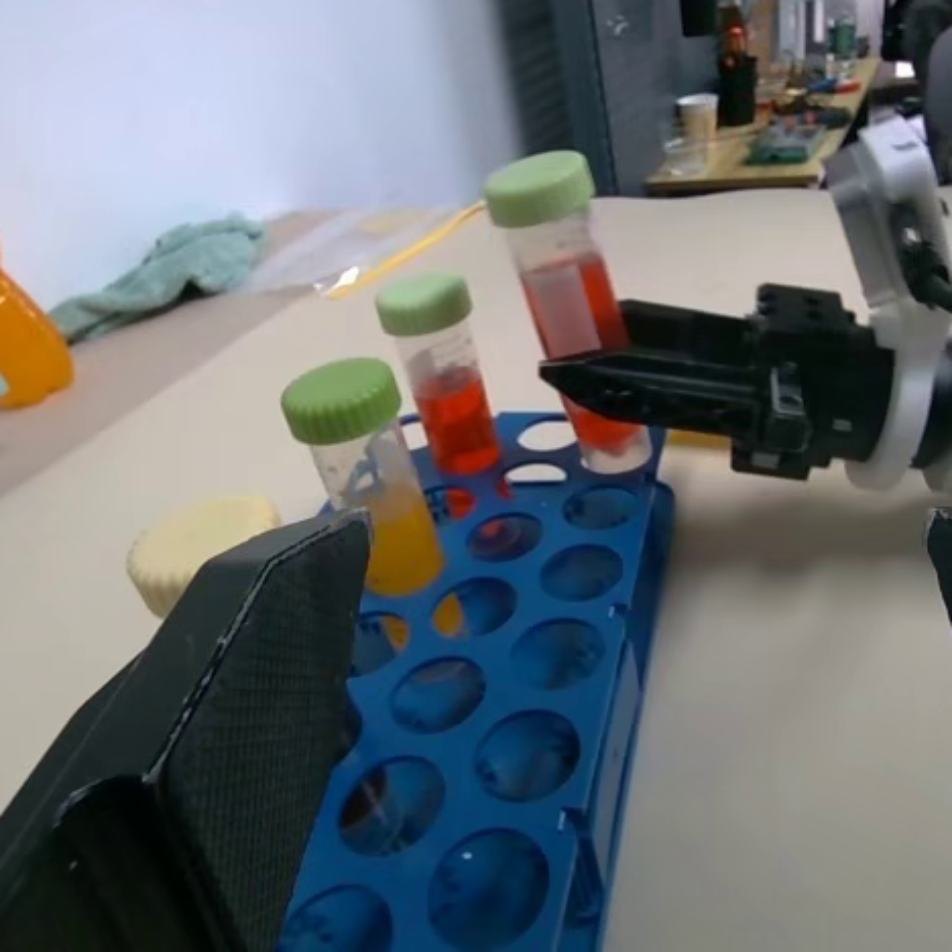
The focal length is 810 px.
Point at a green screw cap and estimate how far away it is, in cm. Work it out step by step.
Position in the image: (426, 302)
Edge pixels: (380, 313), (469, 295)
Apparent size = sqrt((469 - 380)**2 + (313 - 295)**2) = 91 px
Actual size ~ 3.3 cm
Depth = focal length * actual size / apparent size = 810 * 3.3 / 91 = 29.4 cm
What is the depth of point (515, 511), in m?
0.30
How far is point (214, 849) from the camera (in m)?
0.06
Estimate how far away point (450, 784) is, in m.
0.20
